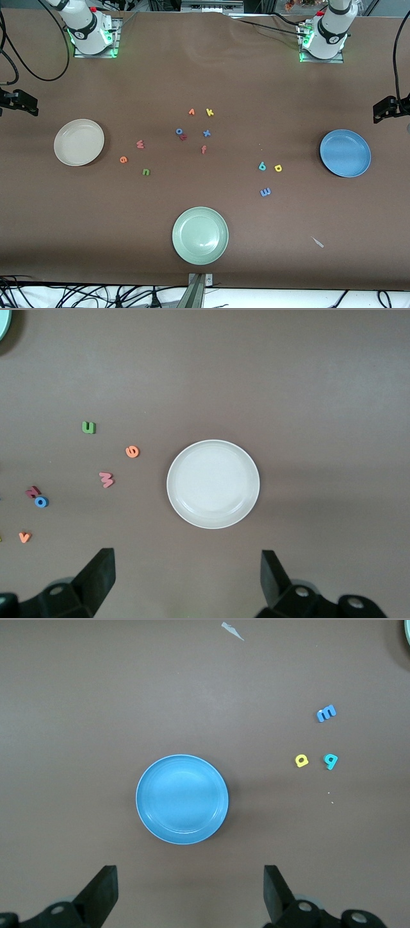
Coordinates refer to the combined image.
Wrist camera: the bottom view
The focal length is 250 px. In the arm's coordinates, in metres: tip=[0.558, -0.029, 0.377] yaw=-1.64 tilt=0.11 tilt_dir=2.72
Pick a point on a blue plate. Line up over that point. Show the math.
Blue plate: at (182, 799)
Going straight down, the gripper lands at: (208, 773)
Error right in the picture ≈ -0.058 m
Error up in the picture ≈ -0.059 m
Picture right, in the arm's axes = (cos(yaw), sin(yaw)) = (cos(-1.64), sin(-1.64)) = (-0.069, -0.998)
Picture up, in the arm's axes = (-sin(yaw), cos(yaw)) = (0.998, -0.069)
Move = error right · picture right + error up · picture up = -0.058 · (-0.069, -0.998) + (-0.059) · (0.998, -0.069) = (-0.055, 0.062) m
Goal = tip + move = (0.558, -0.029) + (-0.055, 0.062) = (0.503, 0.033) m
Distance to move = √((-0.055)² + 0.062²) = 0.083 m
Lined up before the move (within 0.02 m)? 0.083 ≥ 0.02, so no
